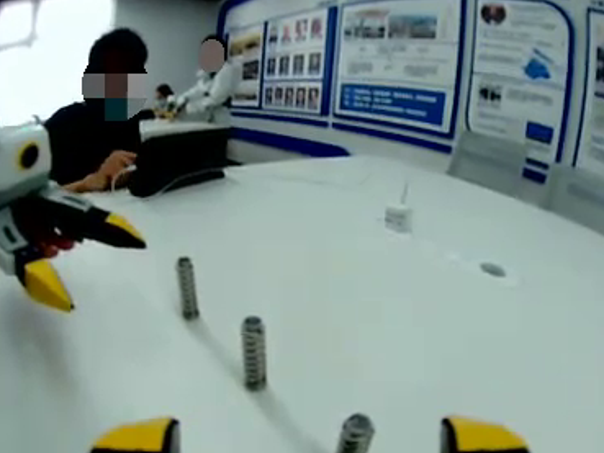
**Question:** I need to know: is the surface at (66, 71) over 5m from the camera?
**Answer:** nope

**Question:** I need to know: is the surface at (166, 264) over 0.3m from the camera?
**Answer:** yep

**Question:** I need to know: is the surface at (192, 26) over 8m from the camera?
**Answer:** nope

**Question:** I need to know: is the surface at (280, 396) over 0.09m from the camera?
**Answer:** yep

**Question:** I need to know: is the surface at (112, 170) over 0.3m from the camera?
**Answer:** yep

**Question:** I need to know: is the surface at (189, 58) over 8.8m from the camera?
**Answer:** nope

